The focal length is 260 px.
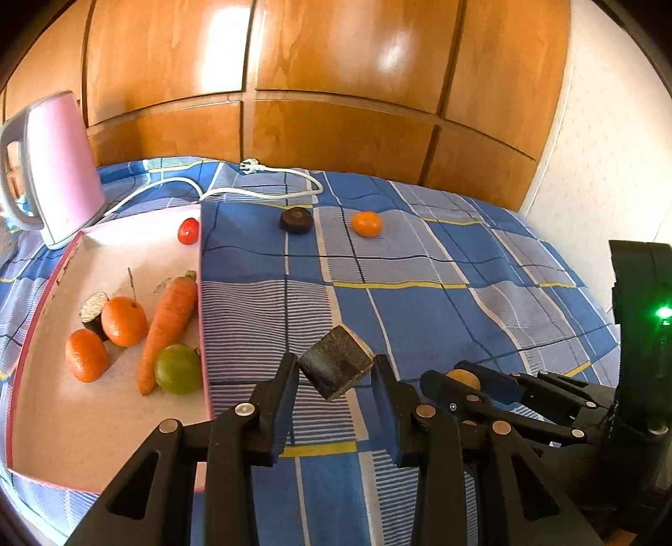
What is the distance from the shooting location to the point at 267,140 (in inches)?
16.20

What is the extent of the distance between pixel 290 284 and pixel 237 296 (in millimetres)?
50

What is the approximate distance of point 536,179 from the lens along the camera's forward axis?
52.7 cm

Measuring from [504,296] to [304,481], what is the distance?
0.294 m

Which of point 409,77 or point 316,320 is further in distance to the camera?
point 409,77

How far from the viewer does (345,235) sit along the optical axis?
0.316 metres

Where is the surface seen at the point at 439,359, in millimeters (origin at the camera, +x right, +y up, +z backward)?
(87, -55, -196)

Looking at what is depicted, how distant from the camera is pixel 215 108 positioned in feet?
1.125

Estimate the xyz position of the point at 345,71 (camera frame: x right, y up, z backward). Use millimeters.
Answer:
(21, 396, -334)

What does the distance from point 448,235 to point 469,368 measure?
0.260 m

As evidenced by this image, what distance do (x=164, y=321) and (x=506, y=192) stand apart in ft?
2.568

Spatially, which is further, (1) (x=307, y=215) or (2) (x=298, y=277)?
(1) (x=307, y=215)

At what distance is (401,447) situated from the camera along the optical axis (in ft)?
0.211

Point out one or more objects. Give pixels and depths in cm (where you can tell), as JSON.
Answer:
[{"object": "bedspread", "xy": [419, 319], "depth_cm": 22.9}, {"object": "dark cut chunk", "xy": [336, 366], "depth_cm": 10.0}, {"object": "pink tray", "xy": [54, 277]}]

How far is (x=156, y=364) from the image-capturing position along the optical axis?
0.413 feet

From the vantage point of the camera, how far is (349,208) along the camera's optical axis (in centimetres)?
35.5

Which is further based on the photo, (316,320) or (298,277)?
(298,277)

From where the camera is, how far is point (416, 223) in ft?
1.180
